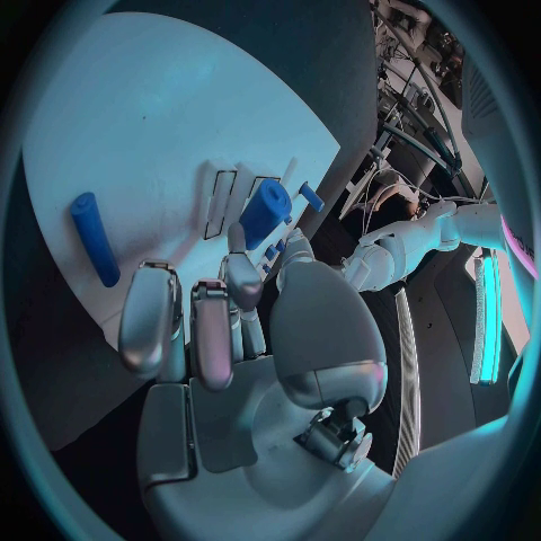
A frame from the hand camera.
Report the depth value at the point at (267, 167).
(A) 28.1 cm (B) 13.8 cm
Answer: B
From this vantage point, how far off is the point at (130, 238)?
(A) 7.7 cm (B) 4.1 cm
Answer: A
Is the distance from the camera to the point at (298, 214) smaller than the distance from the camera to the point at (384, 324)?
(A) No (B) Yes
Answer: B
